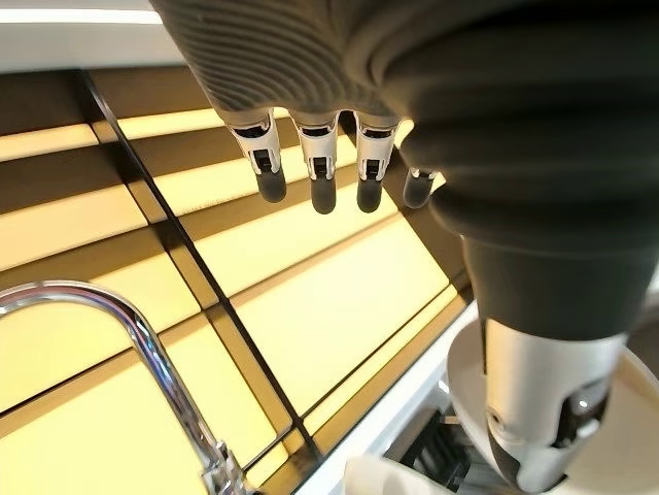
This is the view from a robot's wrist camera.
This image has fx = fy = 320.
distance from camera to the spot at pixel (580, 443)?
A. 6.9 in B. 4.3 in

B

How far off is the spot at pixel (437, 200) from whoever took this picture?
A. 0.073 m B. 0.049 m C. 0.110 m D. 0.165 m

A

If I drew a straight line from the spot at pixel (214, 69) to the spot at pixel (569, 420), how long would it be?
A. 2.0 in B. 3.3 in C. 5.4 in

C

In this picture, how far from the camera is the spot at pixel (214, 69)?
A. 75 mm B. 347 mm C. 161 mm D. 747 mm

A

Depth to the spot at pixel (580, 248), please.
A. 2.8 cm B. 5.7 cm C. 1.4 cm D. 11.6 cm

B

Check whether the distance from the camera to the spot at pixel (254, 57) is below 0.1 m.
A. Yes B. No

A

